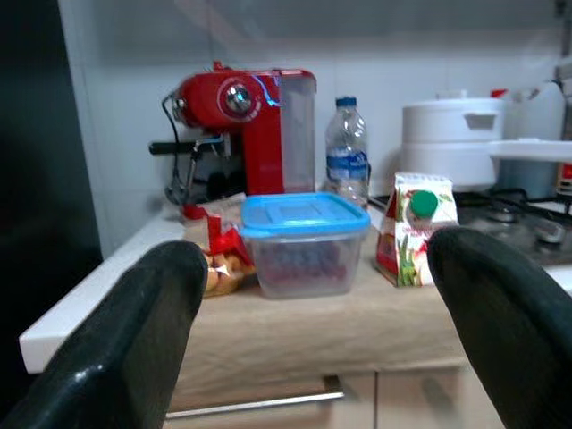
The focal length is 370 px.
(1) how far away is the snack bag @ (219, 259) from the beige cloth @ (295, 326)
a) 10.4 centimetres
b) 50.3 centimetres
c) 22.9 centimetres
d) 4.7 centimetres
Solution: a
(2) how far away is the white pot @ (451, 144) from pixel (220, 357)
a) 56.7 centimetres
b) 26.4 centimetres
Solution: a
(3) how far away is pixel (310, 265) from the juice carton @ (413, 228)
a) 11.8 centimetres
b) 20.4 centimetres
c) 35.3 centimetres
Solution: a
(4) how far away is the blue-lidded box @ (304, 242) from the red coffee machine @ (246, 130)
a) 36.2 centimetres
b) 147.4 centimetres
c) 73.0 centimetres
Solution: a
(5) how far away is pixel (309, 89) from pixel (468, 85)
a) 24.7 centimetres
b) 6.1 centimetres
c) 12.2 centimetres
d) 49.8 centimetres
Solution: d
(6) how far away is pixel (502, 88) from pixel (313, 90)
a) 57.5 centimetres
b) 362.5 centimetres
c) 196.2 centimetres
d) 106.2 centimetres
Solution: a
